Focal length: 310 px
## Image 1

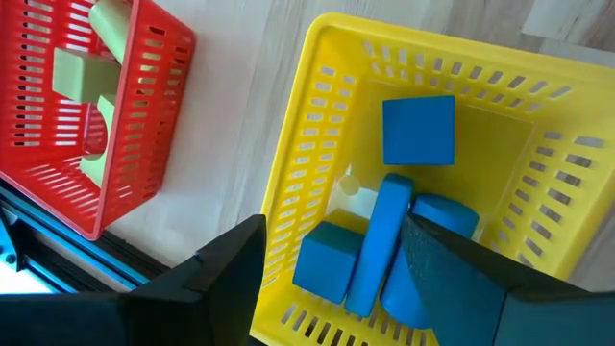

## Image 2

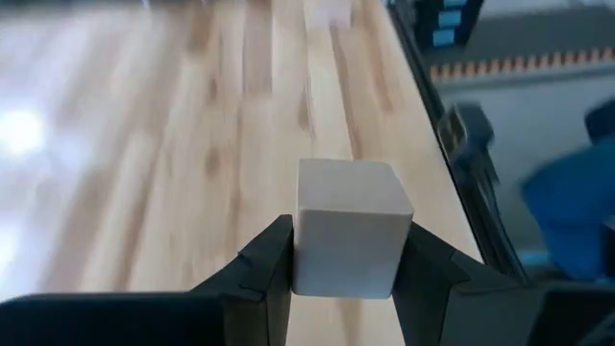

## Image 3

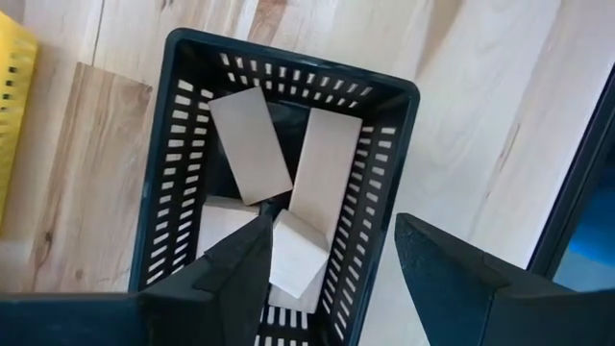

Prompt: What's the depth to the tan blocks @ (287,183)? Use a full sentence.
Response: The z-distance from the camera to the tan blocks @ (287,183) is 17.9 centimeters.

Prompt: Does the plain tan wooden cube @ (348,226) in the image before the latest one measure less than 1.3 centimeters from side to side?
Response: No.

